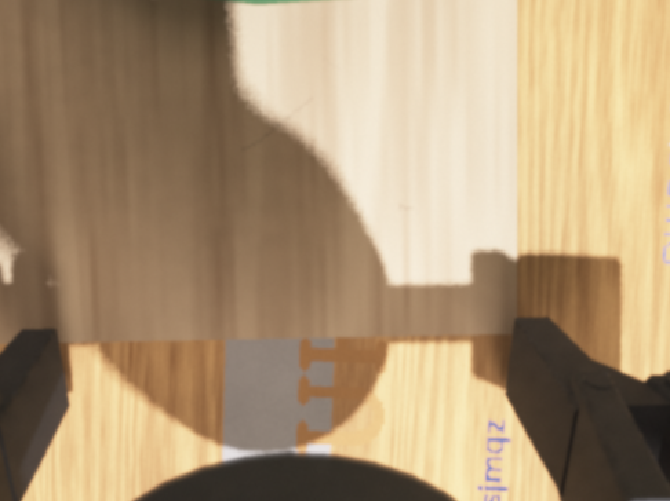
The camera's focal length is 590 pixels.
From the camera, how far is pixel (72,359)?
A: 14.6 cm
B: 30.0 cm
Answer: A
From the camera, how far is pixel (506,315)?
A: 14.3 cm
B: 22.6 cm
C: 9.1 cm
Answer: A
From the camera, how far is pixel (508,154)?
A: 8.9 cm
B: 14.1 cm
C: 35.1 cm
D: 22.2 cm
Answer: B
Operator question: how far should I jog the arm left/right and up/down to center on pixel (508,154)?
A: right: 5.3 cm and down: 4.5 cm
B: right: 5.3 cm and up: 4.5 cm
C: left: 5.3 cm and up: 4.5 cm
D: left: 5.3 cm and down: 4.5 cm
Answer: B
